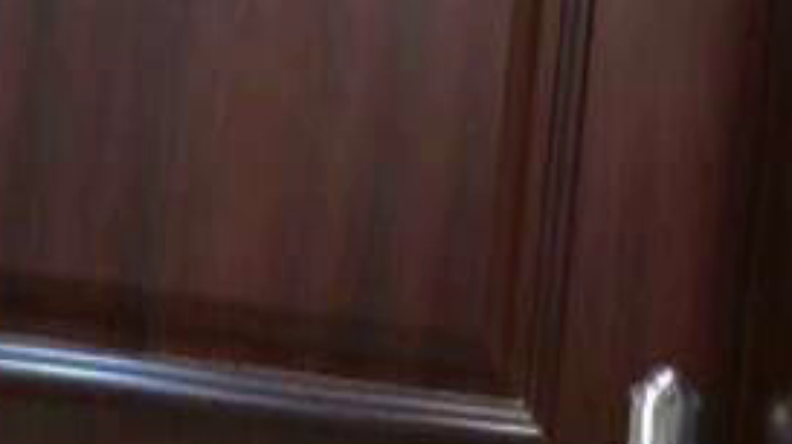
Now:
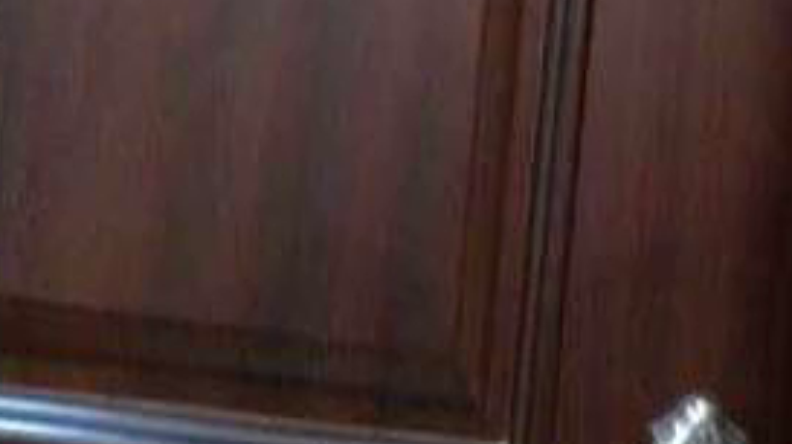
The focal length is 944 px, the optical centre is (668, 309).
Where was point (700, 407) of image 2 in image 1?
[666, 373]
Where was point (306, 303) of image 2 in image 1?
[376, 297]
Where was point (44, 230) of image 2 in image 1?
[193, 244]
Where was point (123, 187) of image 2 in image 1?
[247, 213]
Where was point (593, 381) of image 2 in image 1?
[585, 355]
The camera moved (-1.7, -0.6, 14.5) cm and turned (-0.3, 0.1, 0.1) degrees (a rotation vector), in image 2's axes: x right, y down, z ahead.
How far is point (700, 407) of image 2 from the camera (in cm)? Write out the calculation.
Same point in image 1: (666, 373)
Lens distortion: small, but non-square pixels can throw off triangulation
Depth ≈ 42.3 cm
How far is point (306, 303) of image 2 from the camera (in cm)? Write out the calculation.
Same point in image 1: (376, 297)
Lens distortion: small
With the camera's turn undone = (376, 297) rotated by (0.3, -0.1, -0.1) degrees = (374, 293)
Shift in x = 374 − 306 = 68 px
Pixels from centre = 374 − 668 = -294 px
Depth = (focal length × move right − pixels from centre × move ahead) / shift = (944 × (-1.7) − (-294) × 14.5) / 68 = (-1604.8 − (-4263)) / 68 = 2658.2 / 68 = 39.1 cm
